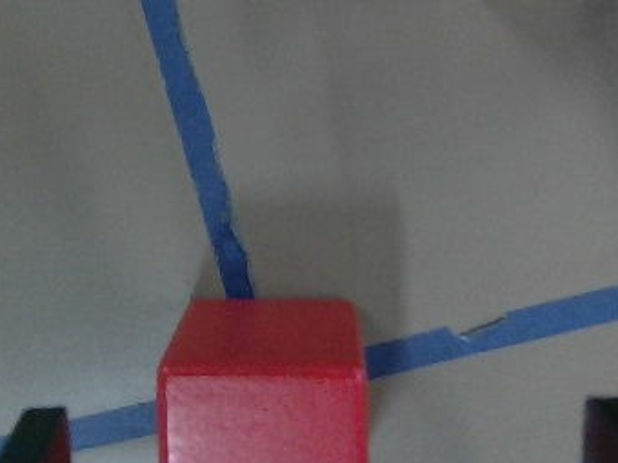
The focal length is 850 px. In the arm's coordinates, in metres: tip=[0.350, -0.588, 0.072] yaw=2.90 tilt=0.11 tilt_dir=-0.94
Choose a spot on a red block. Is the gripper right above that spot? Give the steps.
Red block: at (260, 378)
Where the gripper would land: (322, 344)
Gap right in the picture ≈ -0.015 m
Gap up in the picture ≈ -0.006 m
Picture right, in the arm's axes = (cos(yaw), sin(yaw)) = (cos(2.90), sin(2.90)) = (-0.971, 0.239)
Picture up, in the arm's axes = (-sin(yaw), cos(yaw)) = (-0.239, -0.971)
Move = gap right · picture right + gap up · picture up = -0.015 · (-0.971, 0.239) + (-0.006) · (-0.239, -0.971) = (0.016, 0.002) m
New position = tip + move = (0.350, -0.588) + (0.016, 0.002) = (0.366, -0.586) m
Distance to move = √(0.016² + 0.002²) = 0.016 m
Lined up (within 0.02 m)? 0.016 < 0.02, so yes
